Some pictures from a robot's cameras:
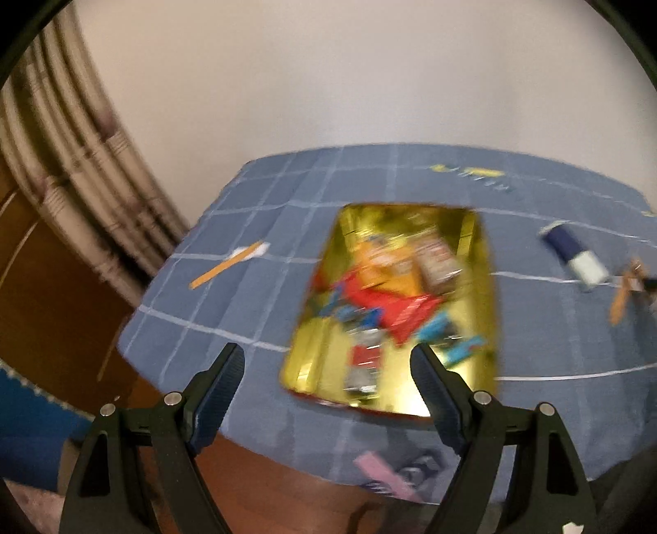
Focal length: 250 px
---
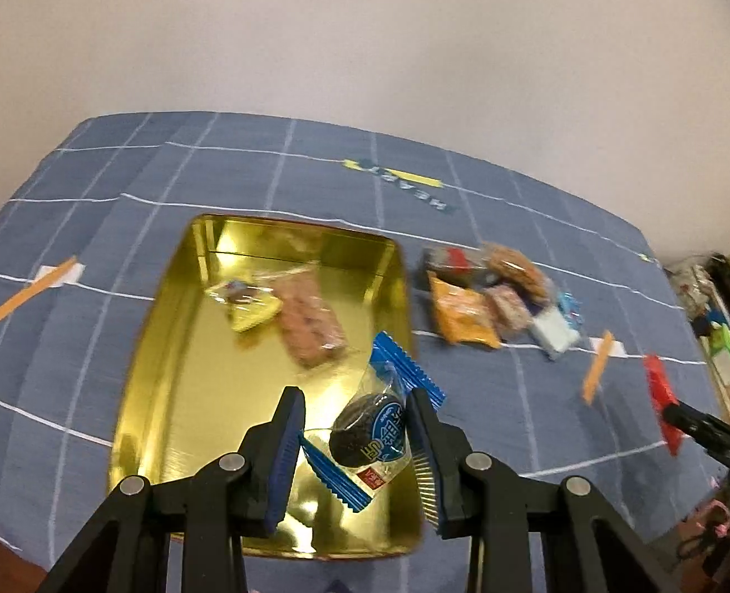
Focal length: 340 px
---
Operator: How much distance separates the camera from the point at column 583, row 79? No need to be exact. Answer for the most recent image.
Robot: 15 inches
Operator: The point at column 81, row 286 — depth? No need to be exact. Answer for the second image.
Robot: 9 inches
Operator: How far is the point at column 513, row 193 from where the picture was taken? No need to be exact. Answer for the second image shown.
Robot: 20 inches
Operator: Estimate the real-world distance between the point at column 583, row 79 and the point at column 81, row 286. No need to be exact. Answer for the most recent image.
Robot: 28 inches
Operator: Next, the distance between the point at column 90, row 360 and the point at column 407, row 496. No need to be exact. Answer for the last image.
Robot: 10 inches
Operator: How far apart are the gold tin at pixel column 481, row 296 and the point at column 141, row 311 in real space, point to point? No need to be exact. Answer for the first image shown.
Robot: 20 inches
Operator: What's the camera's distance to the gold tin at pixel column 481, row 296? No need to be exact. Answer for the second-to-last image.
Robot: 9 inches
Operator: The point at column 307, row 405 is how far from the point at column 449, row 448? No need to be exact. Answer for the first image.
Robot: 5 inches
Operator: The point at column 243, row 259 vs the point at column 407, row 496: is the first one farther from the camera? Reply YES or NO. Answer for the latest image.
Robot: YES
